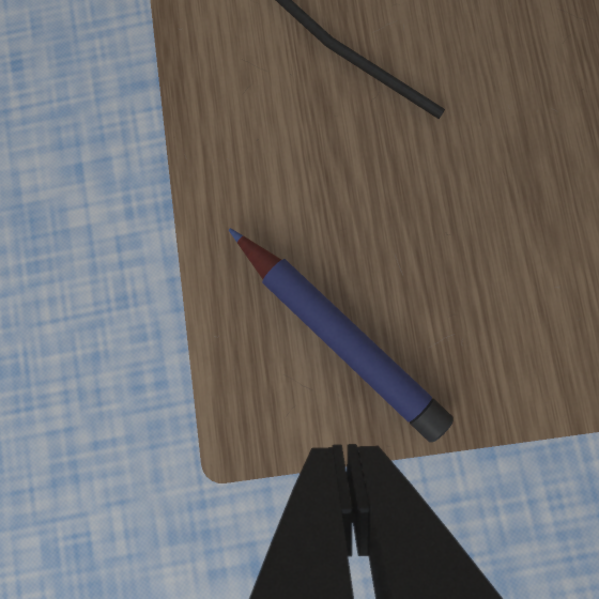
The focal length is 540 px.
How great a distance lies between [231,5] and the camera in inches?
10.50

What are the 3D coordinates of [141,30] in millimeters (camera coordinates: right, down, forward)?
(-78, -133, 268)

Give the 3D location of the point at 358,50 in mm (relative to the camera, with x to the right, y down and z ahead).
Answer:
(28, -119, 260)

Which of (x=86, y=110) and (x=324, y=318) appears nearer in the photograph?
(x=324, y=318)

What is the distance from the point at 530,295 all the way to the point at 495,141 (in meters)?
0.07

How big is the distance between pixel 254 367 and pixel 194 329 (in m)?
0.03

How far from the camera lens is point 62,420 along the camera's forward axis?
0.797 ft

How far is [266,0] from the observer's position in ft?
0.87

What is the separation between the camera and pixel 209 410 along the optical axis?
239 millimetres

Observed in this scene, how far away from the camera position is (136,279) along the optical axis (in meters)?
0.25

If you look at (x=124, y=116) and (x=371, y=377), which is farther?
(x=124, y=116)

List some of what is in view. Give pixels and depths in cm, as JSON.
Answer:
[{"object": "marker", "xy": [348, 341], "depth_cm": 22.6}]

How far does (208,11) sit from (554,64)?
6.60 inches

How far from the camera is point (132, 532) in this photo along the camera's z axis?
0.23m

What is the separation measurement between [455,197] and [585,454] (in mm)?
124

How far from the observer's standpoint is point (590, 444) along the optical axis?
23.0 centimetres

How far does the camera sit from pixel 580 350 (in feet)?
0.77
